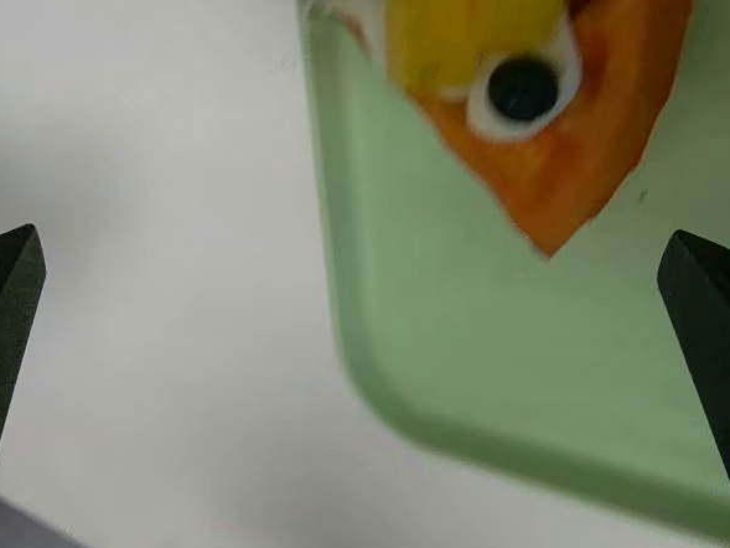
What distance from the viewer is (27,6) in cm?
30.8

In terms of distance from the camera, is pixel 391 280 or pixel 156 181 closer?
pixel 391 280

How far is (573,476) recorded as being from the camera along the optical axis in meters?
0.238

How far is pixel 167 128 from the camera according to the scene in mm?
288

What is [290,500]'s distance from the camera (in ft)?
1.087

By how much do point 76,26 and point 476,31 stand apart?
0.660ft

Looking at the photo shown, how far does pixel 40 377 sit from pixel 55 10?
0.206m

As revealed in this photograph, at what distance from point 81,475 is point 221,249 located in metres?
0.210

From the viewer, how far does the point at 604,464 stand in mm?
234

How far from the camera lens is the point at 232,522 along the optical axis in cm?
36.3

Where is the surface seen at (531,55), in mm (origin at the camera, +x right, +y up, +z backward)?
(30, 40, -153)

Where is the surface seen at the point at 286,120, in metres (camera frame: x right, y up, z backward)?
(-0.025, 0.049, -0.256)

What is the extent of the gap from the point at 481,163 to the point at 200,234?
15.0 centimetres

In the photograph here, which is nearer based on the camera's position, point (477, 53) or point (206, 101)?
point (477, 53)

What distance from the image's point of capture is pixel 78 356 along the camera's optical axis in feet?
1.268

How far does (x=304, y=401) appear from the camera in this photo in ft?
0.991
